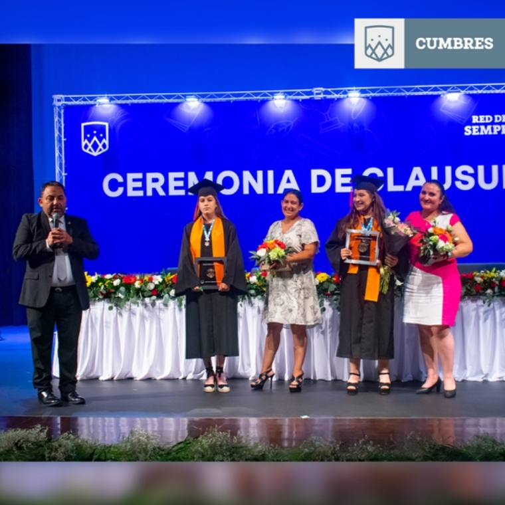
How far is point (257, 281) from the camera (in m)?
6.402
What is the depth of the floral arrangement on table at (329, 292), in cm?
634.4
